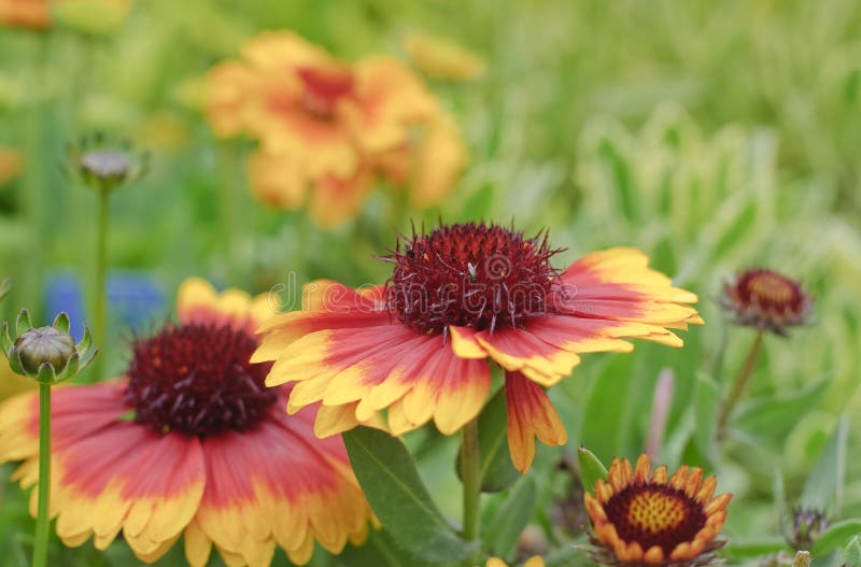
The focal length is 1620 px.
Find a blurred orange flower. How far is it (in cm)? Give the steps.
Pixel: (332, 126)
Endpoints: (209, 87), (461, 167)
Span in the image = √((461 − 209)² + (167 − 87)²) = 264 px
Actual span ≈ 7.9 cm
Depth = focal length × actual span / span in the image = 1620 × 7.9 / 264 = 48.5 cm
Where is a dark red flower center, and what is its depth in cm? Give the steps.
Pixel: (470, 279)
Endpoints: (389, 285), (556, 272)
Span in the image = √((556 − 389)² + (285 − 272)²) = 168 px
Actual span ≈ 3.0 cm
Depth = focal length × actual span / span in the image = 1620 × 3.0 / 168 = 28.9 cm
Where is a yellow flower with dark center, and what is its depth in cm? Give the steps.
Pixel: (465, 332)
Endpoints: (252, 358), (691, 294)
Span in the image = √((691 − 252)² + (358 − 294)²) = 444 px
Actual span ≈ 7.6 cm
Depth = focal length × actual span / span in the image = 1620 × 7.6 / 444 = 27.7 cm
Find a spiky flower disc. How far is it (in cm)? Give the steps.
Pixel: (766, 300)
Endpoints: (723, 291), (809, 310)
Span in the image = √((809 − 723)² + (310 − 291)²) = 88 px
Actual span ≈ 1.8 cm
Depth = focal length × actual span / span in the image = 1620 × 1.8 / 88 = 33.1 cm
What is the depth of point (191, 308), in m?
0.370
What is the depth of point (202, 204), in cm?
63.3
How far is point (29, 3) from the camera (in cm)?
45.5
